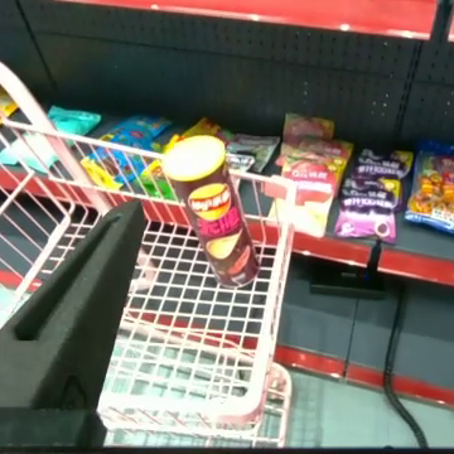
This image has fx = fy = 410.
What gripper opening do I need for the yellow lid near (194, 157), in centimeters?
6.7
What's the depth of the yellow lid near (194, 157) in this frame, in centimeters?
43.3
